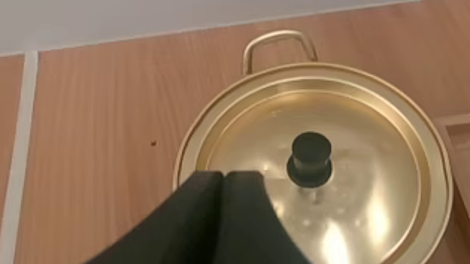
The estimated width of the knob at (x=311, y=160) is 2.5cm.
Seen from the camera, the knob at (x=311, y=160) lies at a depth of 33.3cm.
